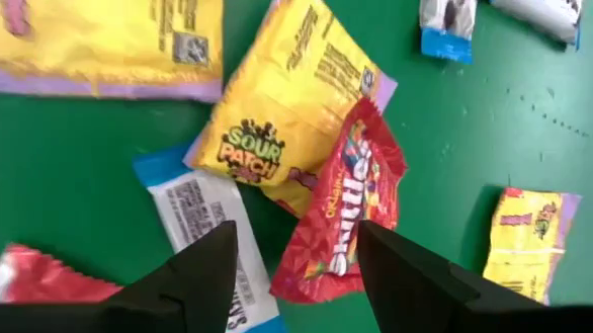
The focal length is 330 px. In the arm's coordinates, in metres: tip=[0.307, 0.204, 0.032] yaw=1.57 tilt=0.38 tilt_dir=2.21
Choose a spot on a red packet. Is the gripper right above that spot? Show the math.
Red packet: at (348, 206)
Where the gripper would land: (266, 213)
Offset right in the image ≈ 0.026 m
Offset up in the image ≈ 0.006 m
Image right, in the arm's axes = (cos(yaw), sin(yaw)) = (cos(1.57), sin(1.57)) = (0.001, 1.000)
Image up, in the arm's axes = (-sin(yaw), cos(yaw)) = (-1.000, 0.001)
Move = offset right × image right + offset up × image up = 0.026 × (0.001, 1.000) + 0.006 × (-1.000, 0.001) = (-0.006, 0.026) m
Target = tip + move = (0.307, 0.204) + (-0.006, 0.026) = (0.301, 0.230) m
Distance to move = √((-0.006)² + 0.026²) = 0.027 m
Lined up (within 0.02 m)? 0.027 ≥ 0.02, so no
